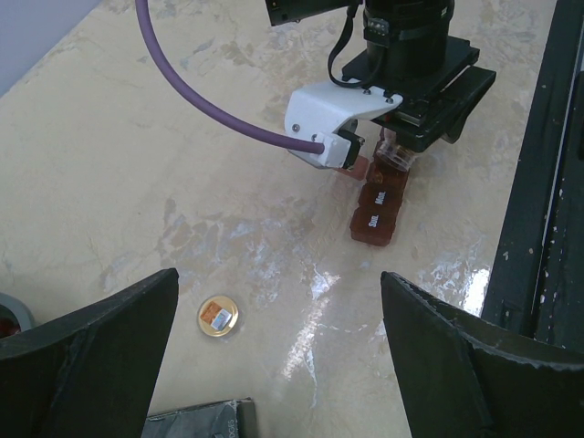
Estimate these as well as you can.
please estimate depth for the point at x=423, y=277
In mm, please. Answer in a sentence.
The estimated depth of the point at x=423, y=277 from the camera is 325 millimeters.
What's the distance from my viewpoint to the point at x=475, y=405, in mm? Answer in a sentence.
The estimated depth of the point at x=475, y=405 from the camera is 72 millimeters.
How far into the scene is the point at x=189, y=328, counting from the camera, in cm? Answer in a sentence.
The point at x=189, y=328 sits 33.1 centimeters from the camera.
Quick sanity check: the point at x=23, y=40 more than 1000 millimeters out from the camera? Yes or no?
No.
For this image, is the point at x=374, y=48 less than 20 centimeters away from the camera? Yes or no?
No.
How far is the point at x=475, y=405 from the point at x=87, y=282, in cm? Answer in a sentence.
Taking depth into account, the point at x=475, y=405 and the point at x=87, y=282 are 39.1 centimeters apart.
